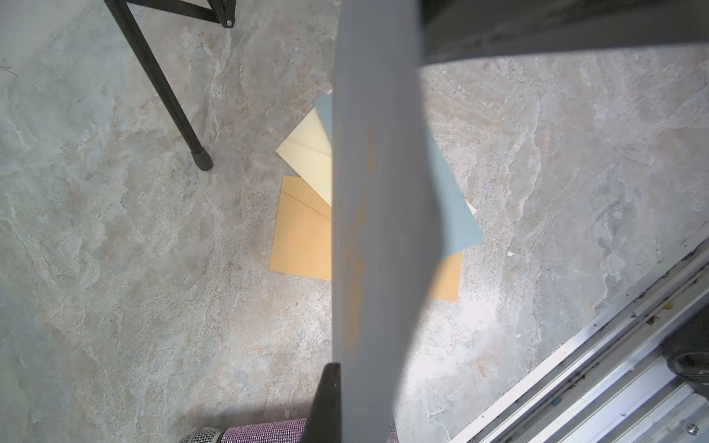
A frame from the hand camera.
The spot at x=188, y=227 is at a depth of 29.9 centimeters.
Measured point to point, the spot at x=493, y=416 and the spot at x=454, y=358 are 6.8 centimeters apart.
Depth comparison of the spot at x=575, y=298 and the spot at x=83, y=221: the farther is the spot at x=83, y=221.
